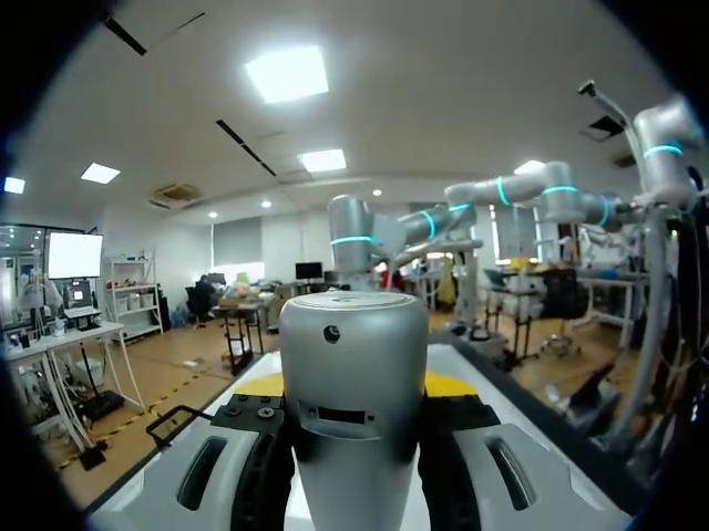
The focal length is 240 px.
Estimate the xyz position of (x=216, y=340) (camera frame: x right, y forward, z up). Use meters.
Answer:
(-2.357, 3.238, -1.098)

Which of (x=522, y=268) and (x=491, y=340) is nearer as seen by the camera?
(x=491, y=340)

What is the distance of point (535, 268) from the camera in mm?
3510

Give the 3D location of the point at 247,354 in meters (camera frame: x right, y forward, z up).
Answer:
(-1.305, 2.397, -0.944)

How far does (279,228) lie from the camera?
194.41 inches

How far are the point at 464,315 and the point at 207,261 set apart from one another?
5.660 metres

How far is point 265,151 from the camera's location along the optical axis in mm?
2607

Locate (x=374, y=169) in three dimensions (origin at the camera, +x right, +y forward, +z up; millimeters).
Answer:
(253, 3663, 1742)

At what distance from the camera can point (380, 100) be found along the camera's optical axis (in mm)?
1860

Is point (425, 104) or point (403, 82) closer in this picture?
point (403, 82)

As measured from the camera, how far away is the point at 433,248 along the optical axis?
5.632 ft

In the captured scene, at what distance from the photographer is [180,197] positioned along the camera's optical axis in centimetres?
328.4

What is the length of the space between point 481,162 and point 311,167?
274.4 cm

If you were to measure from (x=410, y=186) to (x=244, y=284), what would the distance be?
3485 millimetres

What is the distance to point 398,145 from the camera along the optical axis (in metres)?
2.833

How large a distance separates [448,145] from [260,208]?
387.3 cm

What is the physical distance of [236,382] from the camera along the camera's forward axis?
48.7cm

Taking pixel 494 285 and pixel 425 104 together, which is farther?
pixel 494 285

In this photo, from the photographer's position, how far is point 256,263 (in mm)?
4911

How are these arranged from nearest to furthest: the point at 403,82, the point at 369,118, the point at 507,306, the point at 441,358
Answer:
the point at 441,358 → the point at 403,82 → the point at 369,118 → the point at 507,306

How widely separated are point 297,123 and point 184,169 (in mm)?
1872

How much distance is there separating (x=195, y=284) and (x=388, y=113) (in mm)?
5130

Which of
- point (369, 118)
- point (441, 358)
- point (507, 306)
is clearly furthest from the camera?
point (507, 306)
